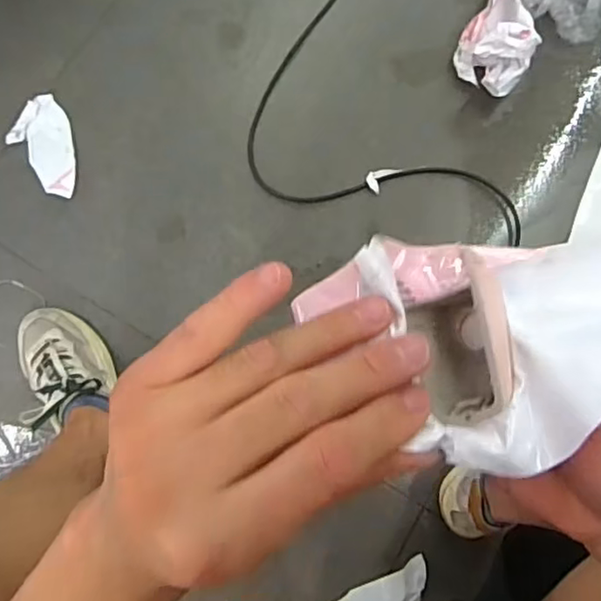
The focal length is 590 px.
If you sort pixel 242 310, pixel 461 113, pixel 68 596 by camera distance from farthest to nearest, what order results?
pixel 461 113 → pixel 68 596 → pixel 242 310

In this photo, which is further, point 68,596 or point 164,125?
point 164,125

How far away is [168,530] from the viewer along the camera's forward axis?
18.0 cm

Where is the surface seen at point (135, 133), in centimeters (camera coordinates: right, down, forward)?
(-24.7, -25.4, 89.1)

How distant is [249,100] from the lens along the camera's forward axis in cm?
89.1

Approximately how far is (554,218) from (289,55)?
0.473m

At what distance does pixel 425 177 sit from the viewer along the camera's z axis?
850mm

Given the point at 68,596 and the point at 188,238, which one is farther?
the point at 188,238

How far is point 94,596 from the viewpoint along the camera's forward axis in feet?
0.799

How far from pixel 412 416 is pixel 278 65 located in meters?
0.806

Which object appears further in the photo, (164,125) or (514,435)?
(164,125)

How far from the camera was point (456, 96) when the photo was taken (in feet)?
2.823

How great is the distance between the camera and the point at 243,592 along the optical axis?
0.802 metres

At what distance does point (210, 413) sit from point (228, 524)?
3.4cm

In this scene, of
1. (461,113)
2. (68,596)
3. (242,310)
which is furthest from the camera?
(461,113)

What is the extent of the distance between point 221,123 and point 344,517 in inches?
23.47

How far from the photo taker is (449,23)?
86.8 cm

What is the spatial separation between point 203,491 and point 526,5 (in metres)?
0.909

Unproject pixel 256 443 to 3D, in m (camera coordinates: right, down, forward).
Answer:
(-0.013, 0.044, 0.185)

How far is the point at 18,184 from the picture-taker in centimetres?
88.0

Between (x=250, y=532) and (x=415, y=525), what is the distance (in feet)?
2.252

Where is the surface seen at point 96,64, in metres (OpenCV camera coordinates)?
(-0.312, -0.364, 0.905)

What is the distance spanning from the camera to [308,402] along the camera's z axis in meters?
0.189
